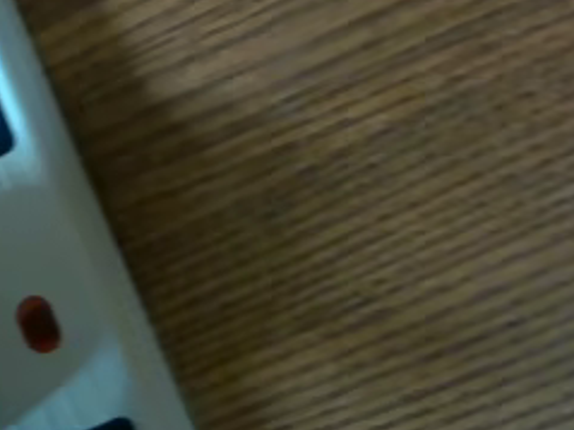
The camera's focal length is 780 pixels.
<question>Could you check if pixel (510, 222) is closer to the camera than 20 centimetres?
A: No
B: Yes</question>
<answer>B</answer>
<question>What is the distance between the camera and pixel (349, 378)?
A: 6.0 centimetres
B: 11.8 centimetres
C: 1.6 centimetres
D: 3.1 centimetres</question>
<answer>B</answer>
<question>Give the depth of pixel (253, 227) relative to the camera.
A: 11.9 centimetres
B: 18.0 centimetres</question>
<answer>A</answer>
<question>What's the camera's distance to pixel (515, 215)?
A: 11.6 centimetres
B: 43.9 centimetres
C: 18.1 centimetres
D: 28.2 centimetres</question>
<answer>A</answer>
<question>Length of the straight line joining pixel (510, 222) and pixel (515, 215)?</question>
<answer>0.1 centimetres.</answer>
<question>If I'm looking through this camera, how far away is pixel (147, 428)?
A: 7.1 centimetres
B: 22.0 centimetres
C: 15.1 centimetres
D: 10.4 centimetres</question>
<answer>D</answer>
<question>How far away does pixel (34, 171) sit from the point where this was shot?
A: 6.5 centimetres
B: 10.3 centimetres</question>
<answer>B</answer>
